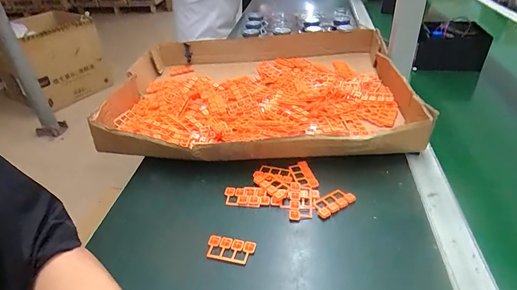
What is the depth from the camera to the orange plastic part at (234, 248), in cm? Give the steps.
Opposite edges: (207, 243), (254, 253)
Real span across the view ≈ 5.4 cm
Apparent span = √((254 - 207)² + (253 - 243)²) = 48 px
Focal length ≈ 330 px
Distance from the camera = focal length · real span / apparent span = 330 · 5.4 / 48 = 37.1 cm
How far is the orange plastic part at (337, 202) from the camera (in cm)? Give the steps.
Opposite edges: (317, 216), (353, 194)
Real span across the view ≈ 5.2 cm
Apparent span = √((353 - 317)² + (216 - 194)²) = 42 px
Distance from the camera = focal length · real span / apparent span = 330 · 5.2 / 42 = 40.9 cm
